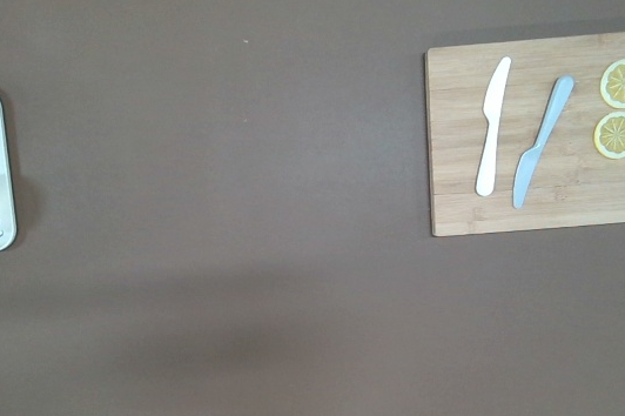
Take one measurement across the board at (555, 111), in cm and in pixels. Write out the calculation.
Real size: about 23.7 cm
Endpoints: (550, 39), (564, 225)
Size in the image = sqrt((564 - 550)^2 + (225 - 39)^2) = 187 px
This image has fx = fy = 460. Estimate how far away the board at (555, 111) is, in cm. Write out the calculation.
Depth = focal length * real size / size in the image = 460 * 23.7 / 187 = 58.3 cm
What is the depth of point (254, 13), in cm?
57.4
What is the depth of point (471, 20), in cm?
57.3
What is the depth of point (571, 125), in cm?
58.1
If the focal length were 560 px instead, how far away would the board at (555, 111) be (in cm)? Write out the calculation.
Depth = focal length * real size / size in the image = 560 * 23.7 / 187 = 71.0 cm
